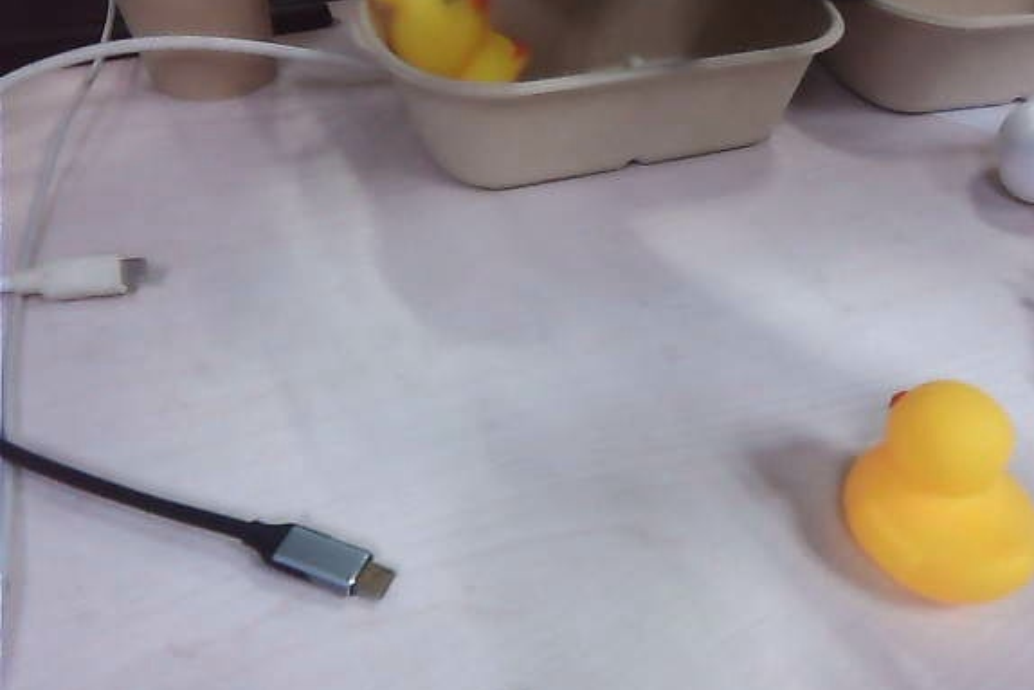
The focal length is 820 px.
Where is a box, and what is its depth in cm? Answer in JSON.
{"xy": [595, 137], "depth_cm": 30.5}
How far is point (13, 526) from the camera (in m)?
0.202
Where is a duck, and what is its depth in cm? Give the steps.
Pixel: (447, 29)
Endpoints: (373, 24), (506, 36)
Apparent span = sqrt((506 - 373)^2 + (36 - 24)^2) = 134 px
Actual span ≈ 5.4 cm
Distance = focal length * actual span / apparent span = 820 * 5.4 / 134 = 33.0 cm
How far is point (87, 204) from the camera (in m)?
0.293
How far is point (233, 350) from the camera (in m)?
0.248
